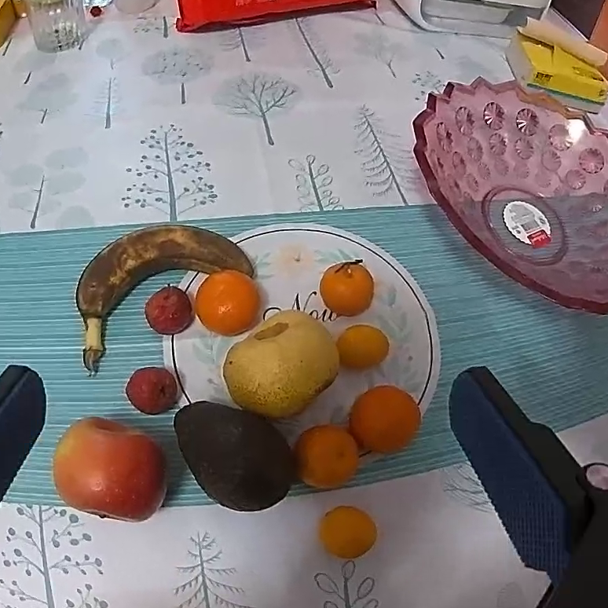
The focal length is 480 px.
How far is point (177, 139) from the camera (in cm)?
47.1
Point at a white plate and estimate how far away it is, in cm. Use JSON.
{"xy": [290, 256], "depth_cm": 38.8}
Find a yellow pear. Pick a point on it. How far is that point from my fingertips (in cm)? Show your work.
Where the fingertips would meet: at (240, 359), depth ~ 13.1 cm
Yellow pear: at (285, 362), depth ~ 26.5 cm
Ahead = object depth - fingertip depth = 26.5 - 13.1 = 13.4 cm
Right of the fingertips ~ 2.5 cm
Down from the fingertips ~ 3.8 cm
Distance = sqrt(ahead**2 + right**2 + down**2) = sqrt(13.4**2 + 2.5**2 + 3.8**2) = 14.2 cm
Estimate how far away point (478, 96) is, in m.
0.437
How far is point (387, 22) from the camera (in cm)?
64.3
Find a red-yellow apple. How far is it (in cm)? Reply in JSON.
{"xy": [107, 469], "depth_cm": 22.7}
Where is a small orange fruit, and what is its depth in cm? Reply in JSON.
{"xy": [386, 415], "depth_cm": 27.1}
